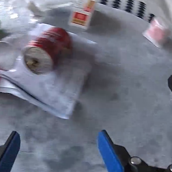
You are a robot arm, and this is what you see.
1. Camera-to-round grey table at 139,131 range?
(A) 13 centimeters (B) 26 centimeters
B
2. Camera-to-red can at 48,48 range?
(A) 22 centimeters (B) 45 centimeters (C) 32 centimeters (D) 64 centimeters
A
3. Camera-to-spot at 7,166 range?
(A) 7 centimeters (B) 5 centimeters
A
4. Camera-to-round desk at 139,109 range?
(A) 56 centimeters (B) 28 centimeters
B
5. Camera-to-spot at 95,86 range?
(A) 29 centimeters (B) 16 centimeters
A
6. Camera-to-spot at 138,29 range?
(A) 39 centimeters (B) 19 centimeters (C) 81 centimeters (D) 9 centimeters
A
